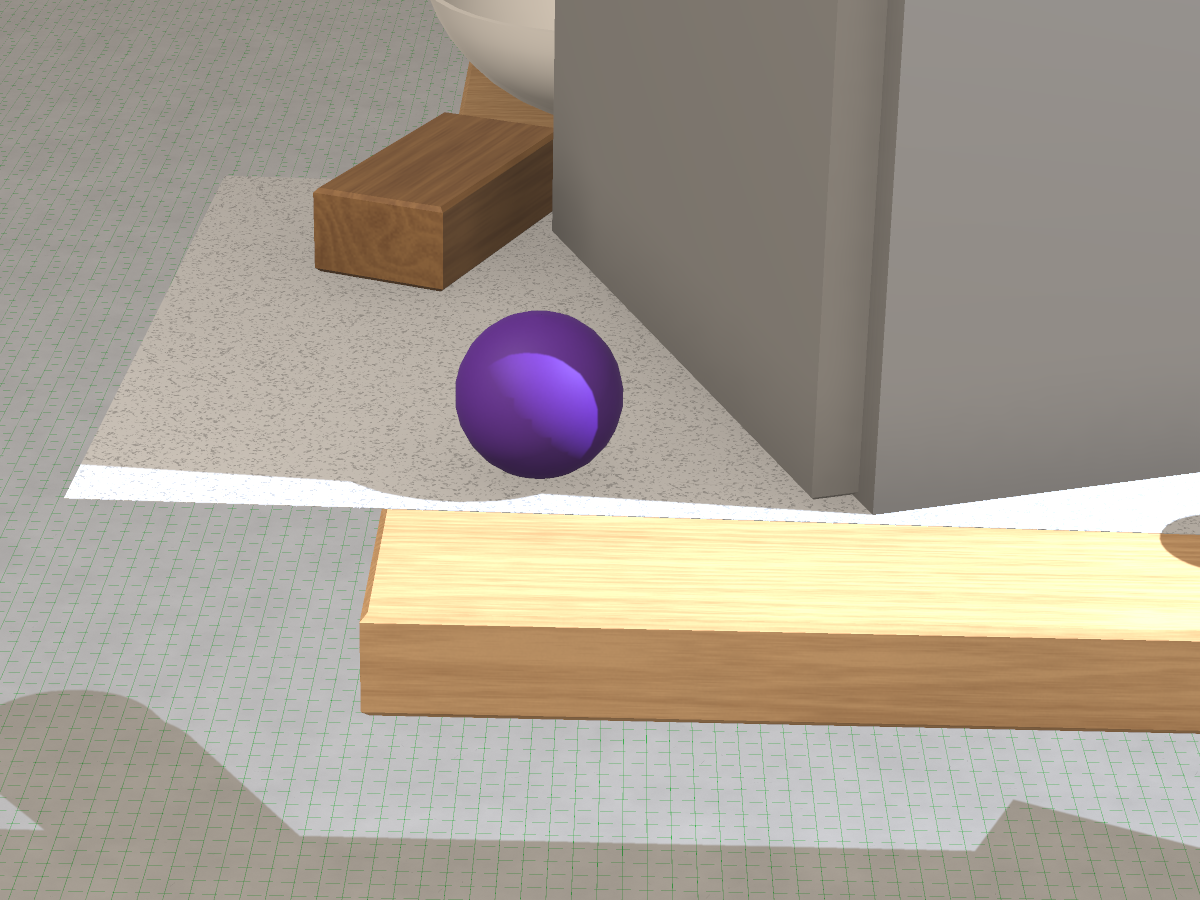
The span of the ball from edge to edge is 0.046 m.
From where the picture was taken, the ball is about 0.776 m away.
From where the picture was taken, the block is about 0.933 m away.
A string stretched from the ball at (x=539, y=394) to the block at (x=435, y=201) would measure 0.175 m.
